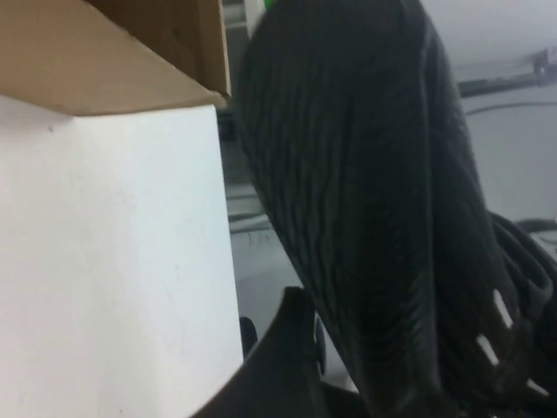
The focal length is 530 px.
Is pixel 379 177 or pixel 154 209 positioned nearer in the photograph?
pixel 379 177

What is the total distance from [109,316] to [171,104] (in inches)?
7.33

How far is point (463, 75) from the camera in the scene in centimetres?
261.6

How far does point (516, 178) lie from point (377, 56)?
2.741 metres

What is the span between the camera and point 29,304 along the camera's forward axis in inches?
13.68

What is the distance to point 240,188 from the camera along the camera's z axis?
2453 millimetres

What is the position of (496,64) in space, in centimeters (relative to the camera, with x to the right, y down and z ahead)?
(103.5, -73.2, 249.8)

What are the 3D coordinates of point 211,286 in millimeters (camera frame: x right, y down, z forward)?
(-84, 86, 696)

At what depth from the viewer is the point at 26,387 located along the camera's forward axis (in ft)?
1.104

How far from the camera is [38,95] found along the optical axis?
343mm

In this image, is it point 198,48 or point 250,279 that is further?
point 250,279

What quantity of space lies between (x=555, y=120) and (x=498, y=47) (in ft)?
1.793

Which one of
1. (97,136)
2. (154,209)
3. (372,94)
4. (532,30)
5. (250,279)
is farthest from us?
(250,279)

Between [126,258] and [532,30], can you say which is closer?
[126,258]

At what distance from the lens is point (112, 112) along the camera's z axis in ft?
1.319

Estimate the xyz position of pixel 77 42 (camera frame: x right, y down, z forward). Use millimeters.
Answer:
(-92, -83, 249)

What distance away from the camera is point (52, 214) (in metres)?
0.382

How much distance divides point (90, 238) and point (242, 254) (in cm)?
214.6

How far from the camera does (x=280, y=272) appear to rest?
255.2 cm

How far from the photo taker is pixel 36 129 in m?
0.374

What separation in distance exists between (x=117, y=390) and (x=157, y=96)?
0.247 m

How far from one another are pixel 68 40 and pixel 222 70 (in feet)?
0.529

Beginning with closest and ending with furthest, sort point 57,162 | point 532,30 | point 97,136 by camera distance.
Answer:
1. point 57,162
2. point 97,136
3. point 532,30
